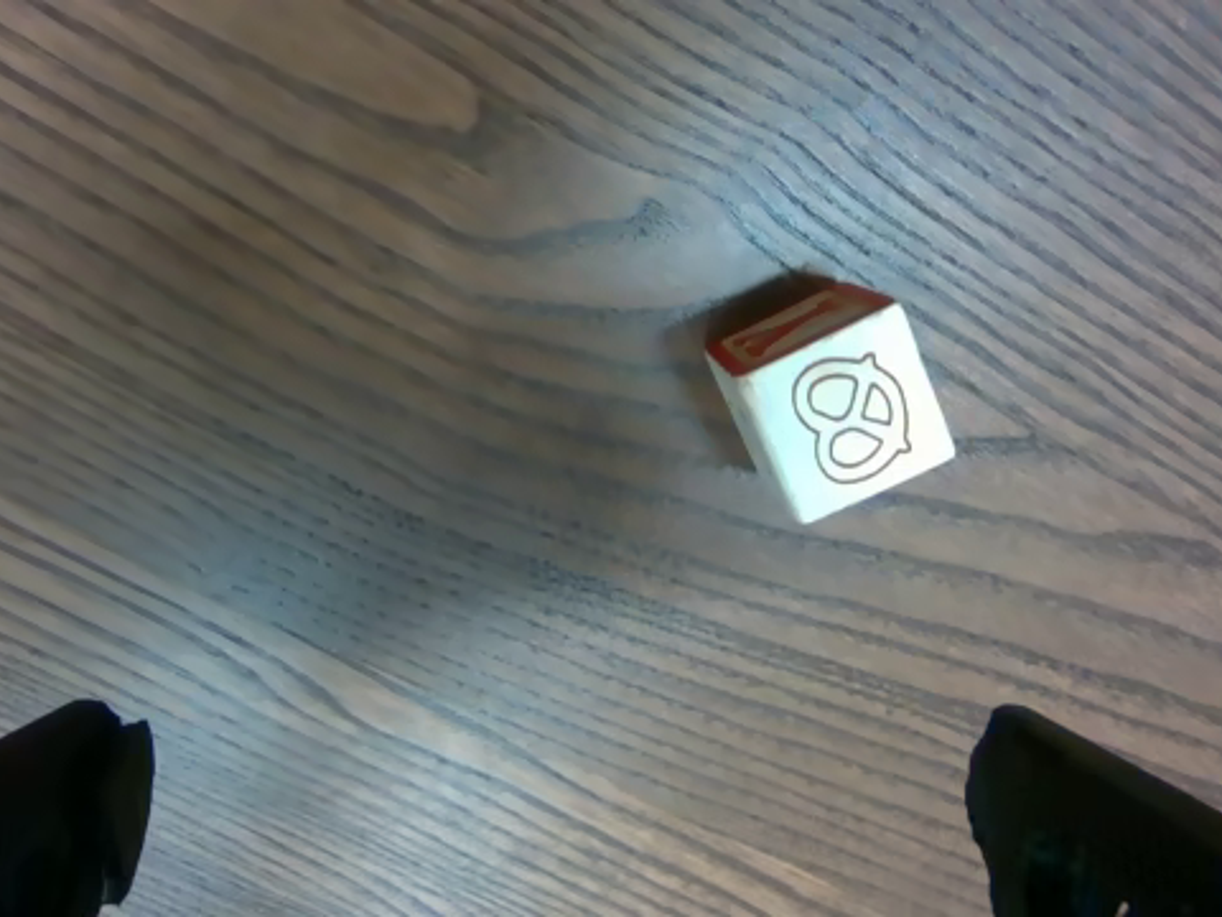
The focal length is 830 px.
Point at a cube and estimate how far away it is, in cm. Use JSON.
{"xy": [823, 378], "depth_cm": 13.9}
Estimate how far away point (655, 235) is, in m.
0.161
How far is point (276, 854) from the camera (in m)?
0.208
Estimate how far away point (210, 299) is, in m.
0.165
